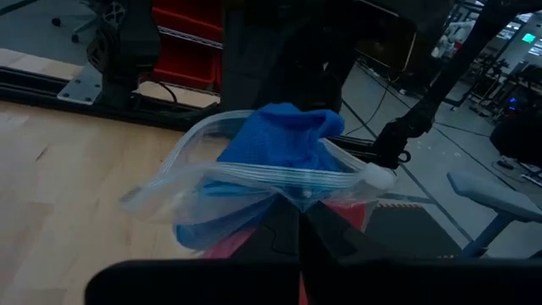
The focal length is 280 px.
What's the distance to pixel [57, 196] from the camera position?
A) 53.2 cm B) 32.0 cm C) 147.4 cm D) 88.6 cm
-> B
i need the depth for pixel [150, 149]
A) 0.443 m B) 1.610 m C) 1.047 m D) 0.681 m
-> A
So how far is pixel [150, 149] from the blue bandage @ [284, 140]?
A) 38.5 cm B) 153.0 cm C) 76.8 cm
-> A
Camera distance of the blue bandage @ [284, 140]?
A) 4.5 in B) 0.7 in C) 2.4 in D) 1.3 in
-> A
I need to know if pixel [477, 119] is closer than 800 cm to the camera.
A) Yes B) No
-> A
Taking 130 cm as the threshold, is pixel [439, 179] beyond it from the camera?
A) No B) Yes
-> B
